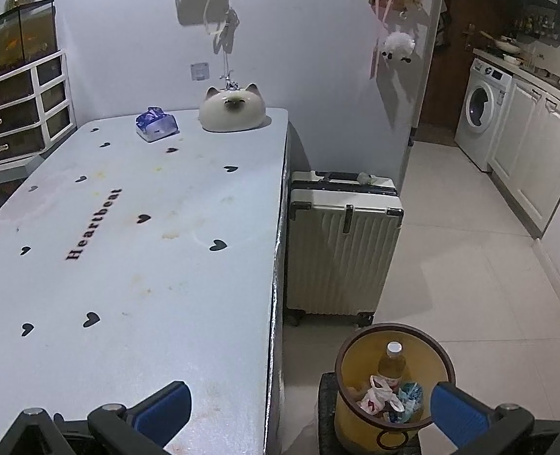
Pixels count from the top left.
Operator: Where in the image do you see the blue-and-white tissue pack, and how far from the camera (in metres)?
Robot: column 157, row 124, 0.902 metres
